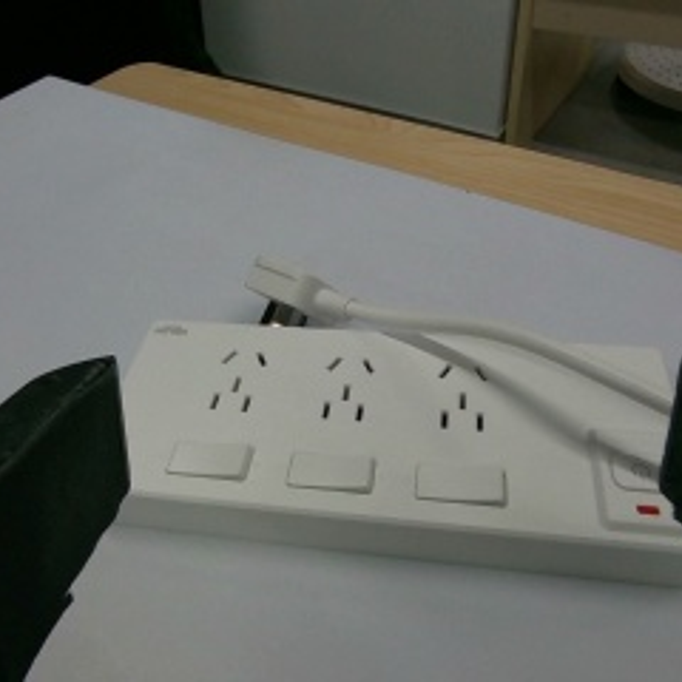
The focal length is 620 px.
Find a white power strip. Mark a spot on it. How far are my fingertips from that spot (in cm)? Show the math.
Where the fingertips would meet: at (388, 376), depth ≈ 11.2 cm
White power strip: at (419, 447), depth ≈ 21.8 cm
Ahead = object depth - fingertip depth = 21.8 - 11.2 = 10.6 cm
Right of the fingertips ≈ 1.9 cm
Down from the fingertips ≈ 3.1 cm
Total distance = sqrt(ahead^2 + right^2 + down^2) = sqrt(10.6^2 + 1.9^2 + 3.1^2) = 11.2 cm
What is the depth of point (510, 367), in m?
0.240
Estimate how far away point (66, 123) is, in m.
0.480
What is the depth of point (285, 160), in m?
0.415
